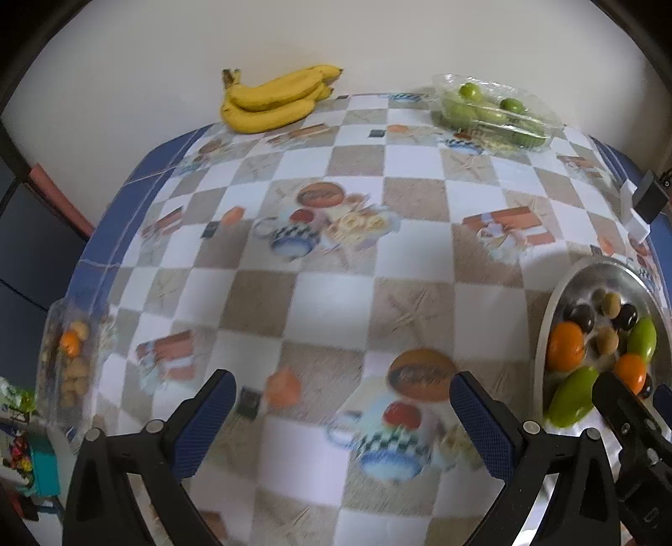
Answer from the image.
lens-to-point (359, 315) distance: 19.6 centimetres.
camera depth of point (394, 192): 24.0 centimetres.
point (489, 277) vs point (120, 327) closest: Point (489, 277).
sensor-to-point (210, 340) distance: 20.9 centimetres.
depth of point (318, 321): 20.0 centimetres.
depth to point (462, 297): 18.6 centimetres.
